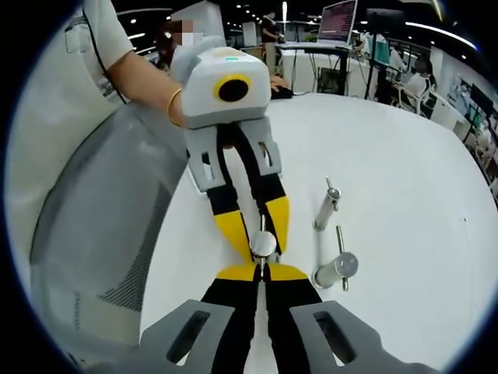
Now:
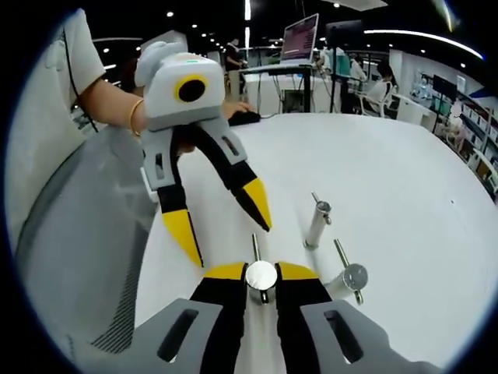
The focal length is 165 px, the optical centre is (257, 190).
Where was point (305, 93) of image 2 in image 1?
[340, 74]
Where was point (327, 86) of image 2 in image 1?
[364, 71]
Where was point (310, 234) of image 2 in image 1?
[320, 215]
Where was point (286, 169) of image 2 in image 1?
[310, 150]
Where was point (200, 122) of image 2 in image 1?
moved
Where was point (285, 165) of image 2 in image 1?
[310, 146]
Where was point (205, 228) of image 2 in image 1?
hidden
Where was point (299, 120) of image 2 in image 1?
[332, 103]
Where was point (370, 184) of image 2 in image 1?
[388, 179]
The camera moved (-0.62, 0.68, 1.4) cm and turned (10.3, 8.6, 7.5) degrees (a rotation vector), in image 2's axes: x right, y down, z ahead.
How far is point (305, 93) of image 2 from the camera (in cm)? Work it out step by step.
Same point in image 1: (340, 74)
Lens distortion: too large to triangulate
Estimated depth ≈ 70.3 cm
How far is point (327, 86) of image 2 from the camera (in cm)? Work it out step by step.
Same point in image 1: (364, 71)
Lens distortion: too large to triangulate
Estimated depth ≈ 152.4 cm
